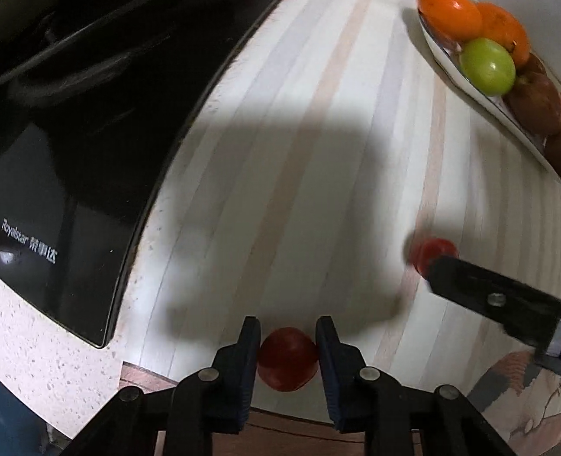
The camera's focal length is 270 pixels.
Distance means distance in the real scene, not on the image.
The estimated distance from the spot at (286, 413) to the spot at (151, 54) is 26 centimeters.
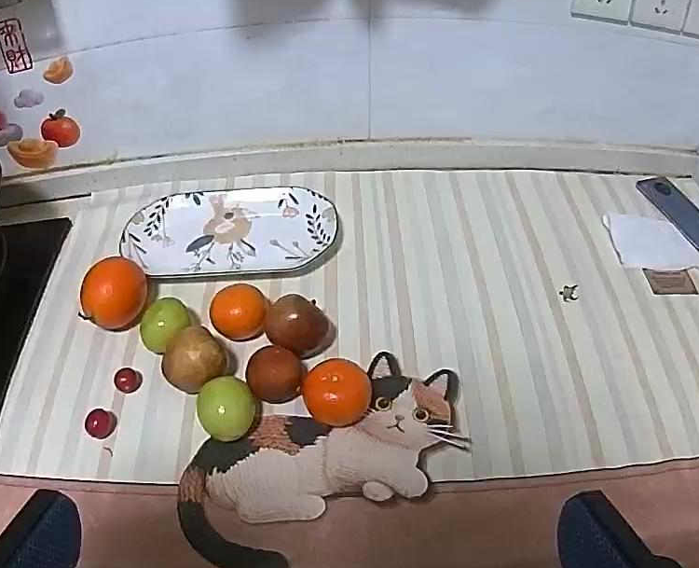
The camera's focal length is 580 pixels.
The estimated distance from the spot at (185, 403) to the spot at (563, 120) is 65 centimeters.
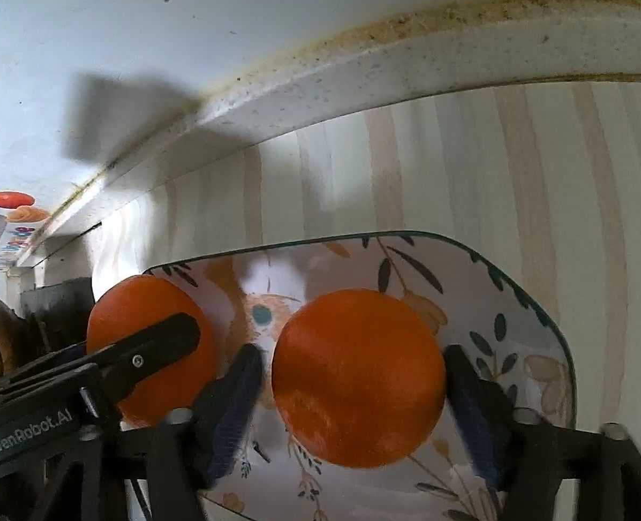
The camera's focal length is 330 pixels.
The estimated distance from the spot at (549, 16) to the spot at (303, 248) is 14 centimeters.
